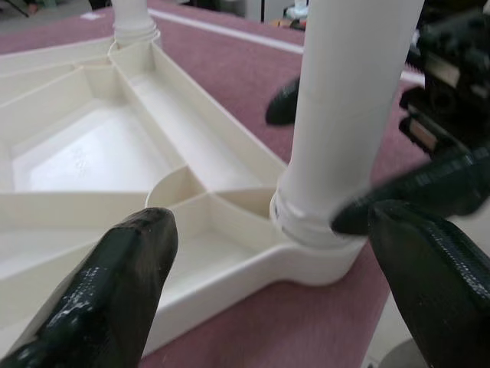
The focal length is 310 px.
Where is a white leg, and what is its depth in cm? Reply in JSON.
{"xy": [357, 38], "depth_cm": 10.5}
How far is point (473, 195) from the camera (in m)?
0.11
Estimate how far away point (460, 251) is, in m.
0.06
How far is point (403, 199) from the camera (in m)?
0.11
